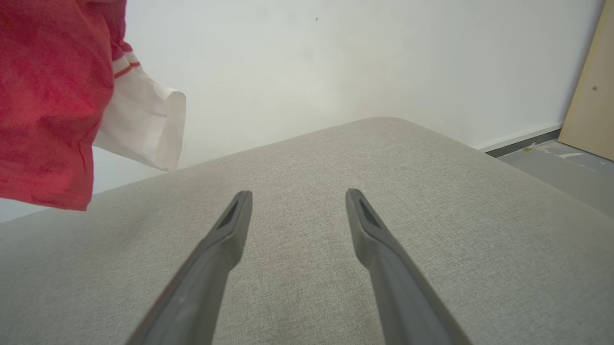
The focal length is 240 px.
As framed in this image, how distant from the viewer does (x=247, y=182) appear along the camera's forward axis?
0.34 meters

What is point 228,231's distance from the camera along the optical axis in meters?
0.09

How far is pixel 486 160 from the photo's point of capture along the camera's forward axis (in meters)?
0.29

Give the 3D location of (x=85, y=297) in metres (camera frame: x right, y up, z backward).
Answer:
(-0.213, -0.102, -0.212)

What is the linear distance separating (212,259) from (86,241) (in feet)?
1.07

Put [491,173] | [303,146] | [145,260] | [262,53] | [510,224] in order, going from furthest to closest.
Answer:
[262,53] > [303,146] > [491,173] > [145,260] > [510,224]

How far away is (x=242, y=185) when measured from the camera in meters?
0.33

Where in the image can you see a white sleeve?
(144, 124)

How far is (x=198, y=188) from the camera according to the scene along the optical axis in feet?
1.14

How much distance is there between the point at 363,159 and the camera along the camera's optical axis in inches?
13.45

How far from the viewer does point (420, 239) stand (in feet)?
0.69

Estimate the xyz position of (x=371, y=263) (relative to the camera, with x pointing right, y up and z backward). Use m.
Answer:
(0.022, -0.025, -0.082)

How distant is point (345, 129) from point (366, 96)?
0.22 meters

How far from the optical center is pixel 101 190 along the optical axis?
592 millimetres

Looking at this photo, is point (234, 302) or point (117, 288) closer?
point (234, 302)

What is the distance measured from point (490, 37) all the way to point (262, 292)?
0.86m

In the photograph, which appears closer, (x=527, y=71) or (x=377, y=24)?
(x=377, y=24)

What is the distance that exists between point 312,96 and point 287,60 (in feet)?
0.34
